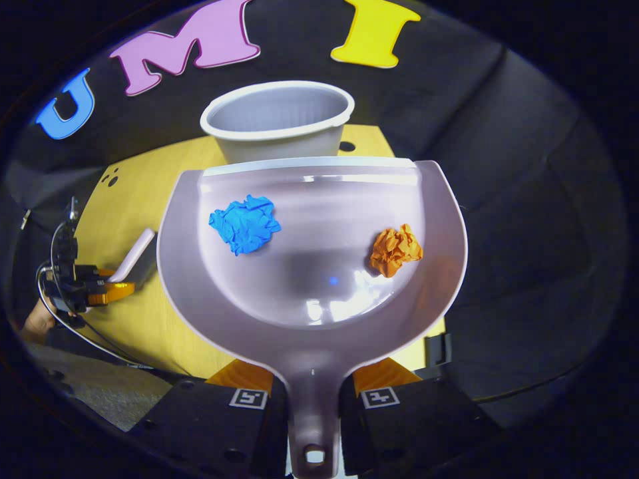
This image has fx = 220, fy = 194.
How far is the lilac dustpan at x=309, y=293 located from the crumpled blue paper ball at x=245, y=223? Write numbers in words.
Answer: three inches
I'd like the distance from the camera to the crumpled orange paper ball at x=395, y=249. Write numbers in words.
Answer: six inches
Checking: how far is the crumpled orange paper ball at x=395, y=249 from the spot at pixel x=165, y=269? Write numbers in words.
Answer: six inches
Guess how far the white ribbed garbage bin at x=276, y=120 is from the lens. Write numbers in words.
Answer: fourteen inches
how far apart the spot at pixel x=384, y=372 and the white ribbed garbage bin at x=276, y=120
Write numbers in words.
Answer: eighteen inches
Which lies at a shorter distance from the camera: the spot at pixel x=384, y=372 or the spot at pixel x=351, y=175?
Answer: the spot at pixel x=384, y=372
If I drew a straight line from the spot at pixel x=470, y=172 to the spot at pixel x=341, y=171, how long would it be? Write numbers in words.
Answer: twenty inches
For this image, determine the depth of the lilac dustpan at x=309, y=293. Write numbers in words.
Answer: six inches
